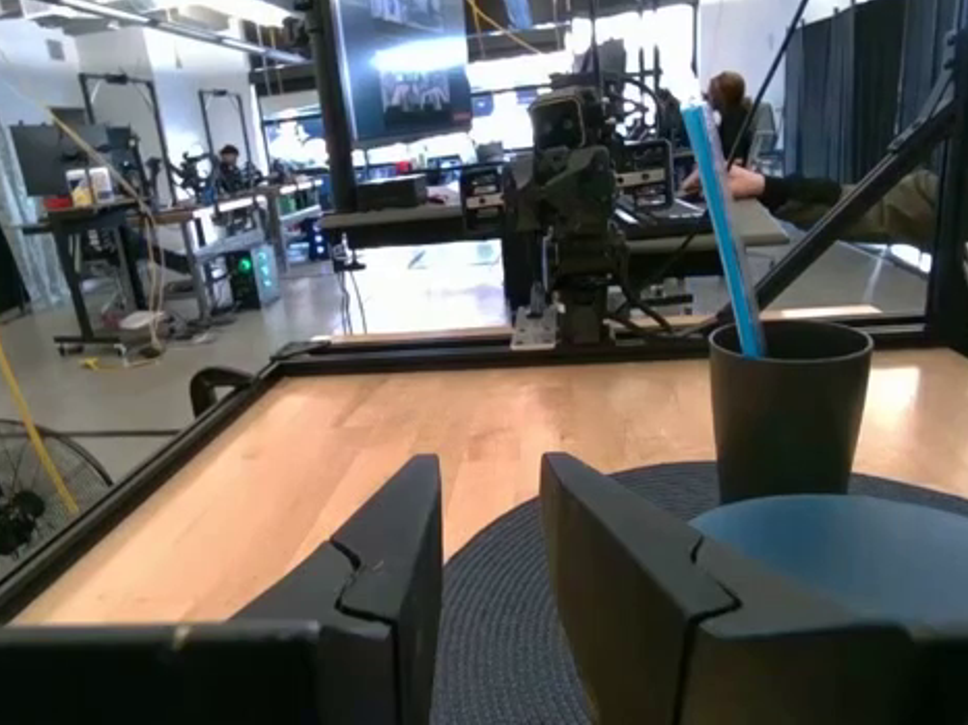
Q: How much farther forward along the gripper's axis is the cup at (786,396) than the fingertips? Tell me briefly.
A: Close to 201 millimeters.
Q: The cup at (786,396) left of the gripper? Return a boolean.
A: False
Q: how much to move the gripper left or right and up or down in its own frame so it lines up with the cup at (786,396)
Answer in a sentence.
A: The gripper should go 165 millimeters to the right and 71 millimeters down.
